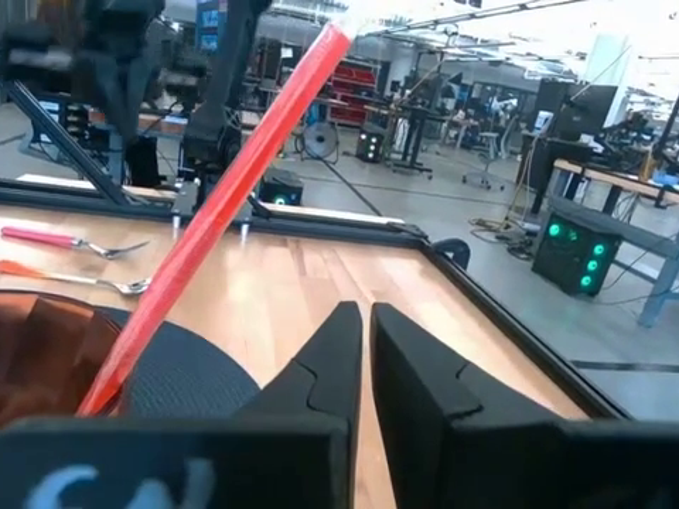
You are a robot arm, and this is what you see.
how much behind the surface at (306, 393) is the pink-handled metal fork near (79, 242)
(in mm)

535 millimetres

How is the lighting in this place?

Bright, with overexposed areas near the ceiling.

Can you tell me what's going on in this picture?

A black gripper is over a wooden tabletop with colorful-handled utensils, a dark mat and a long red stick-like object, in a busy workshop full of equipment.

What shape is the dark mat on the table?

It looks round.

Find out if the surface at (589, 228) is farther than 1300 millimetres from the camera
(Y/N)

Y

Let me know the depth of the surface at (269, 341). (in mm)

475 millimetres

